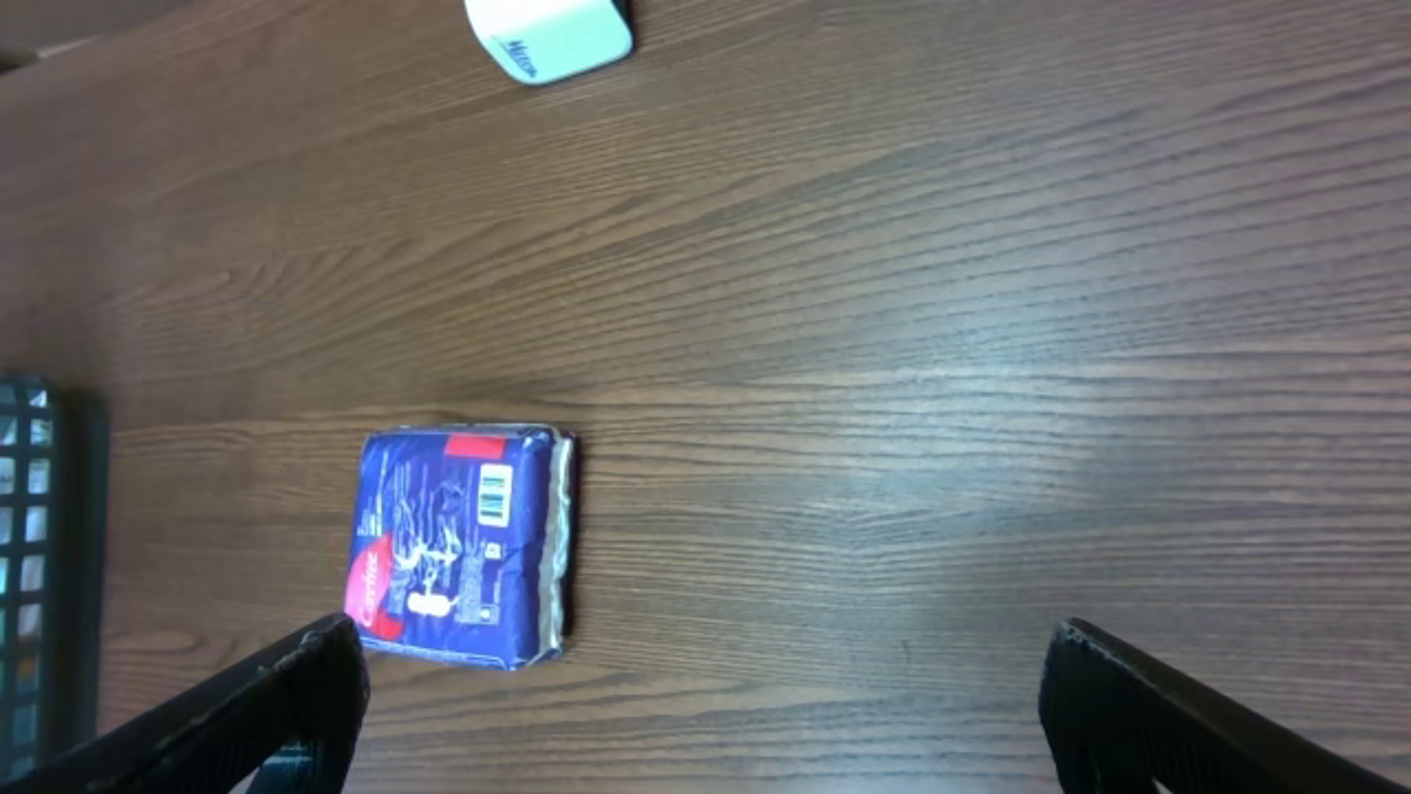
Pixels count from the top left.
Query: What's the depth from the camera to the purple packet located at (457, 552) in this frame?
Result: It's 39.9 cm away.
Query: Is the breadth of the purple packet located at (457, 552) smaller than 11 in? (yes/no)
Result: Yes.
